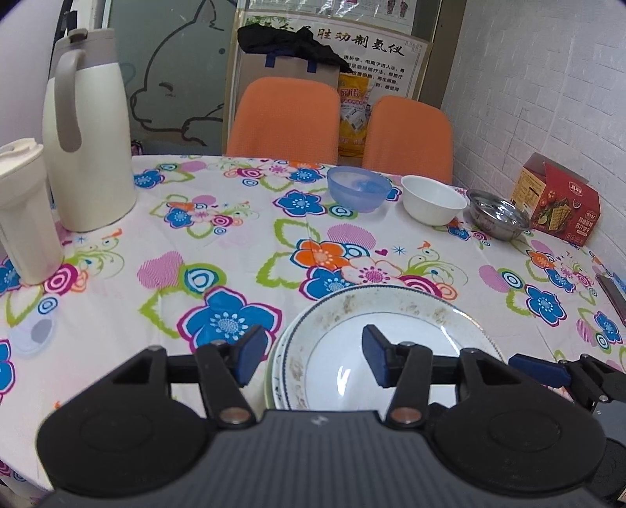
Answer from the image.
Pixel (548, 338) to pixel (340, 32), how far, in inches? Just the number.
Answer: 56.3
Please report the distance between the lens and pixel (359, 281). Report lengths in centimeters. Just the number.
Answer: 30.9
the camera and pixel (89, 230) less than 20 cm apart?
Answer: No
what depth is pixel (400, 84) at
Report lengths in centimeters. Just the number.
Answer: 125.8
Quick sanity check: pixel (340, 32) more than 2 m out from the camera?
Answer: No
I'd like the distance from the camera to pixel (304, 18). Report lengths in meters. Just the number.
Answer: 1.010
